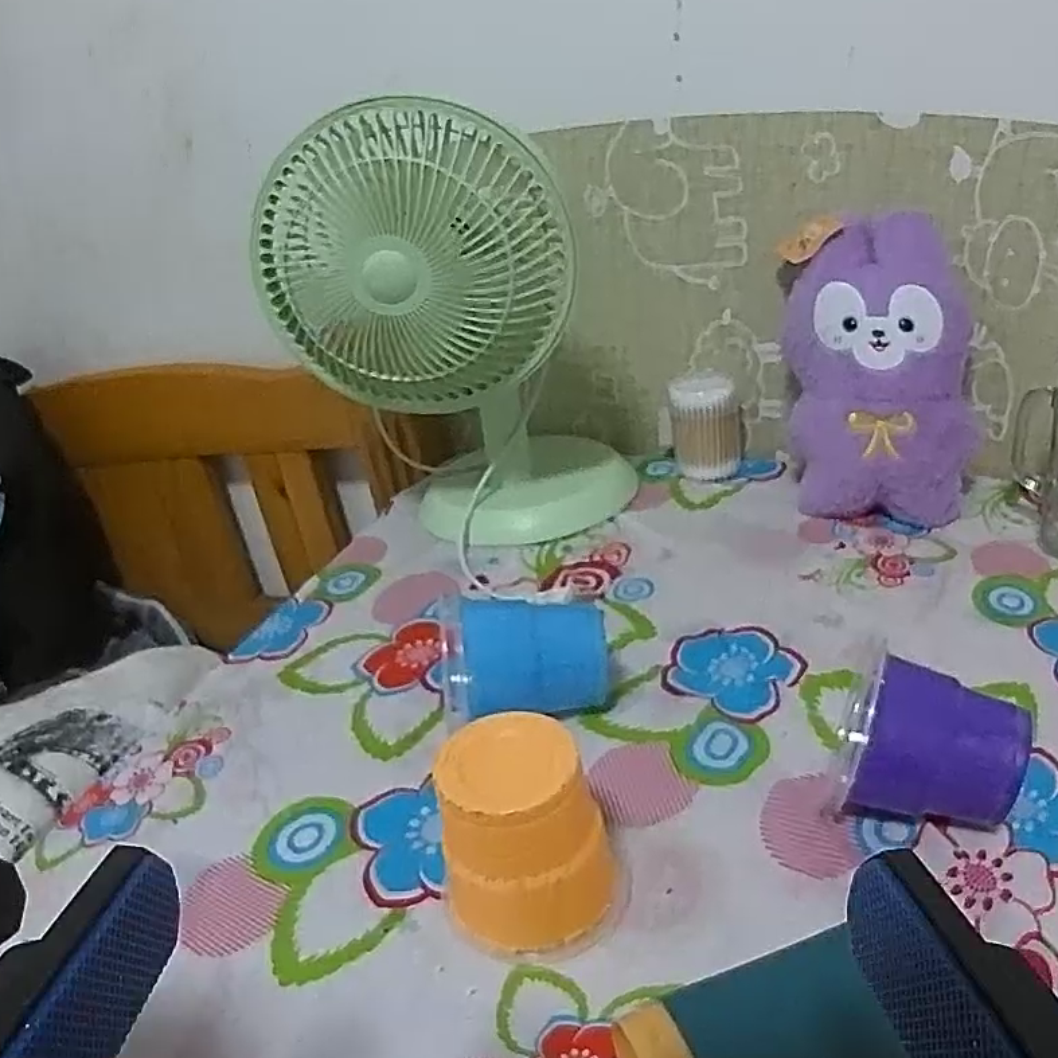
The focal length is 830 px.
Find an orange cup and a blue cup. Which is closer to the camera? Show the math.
Orange cup: pixel (529, 863), depth ~ 28.2 cm
Blue cup: pixel (535, 656), depth ~ 39.6 cm
Depths: 28.2 < 39.6
Closer to the camera: orange cup
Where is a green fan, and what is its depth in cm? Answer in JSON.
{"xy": [417, 257], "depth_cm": 46.0}
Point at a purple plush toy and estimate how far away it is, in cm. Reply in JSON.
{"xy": [879, 323], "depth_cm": 49.4}
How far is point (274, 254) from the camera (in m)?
0.496
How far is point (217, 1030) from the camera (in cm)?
29.4
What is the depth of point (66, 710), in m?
0.688
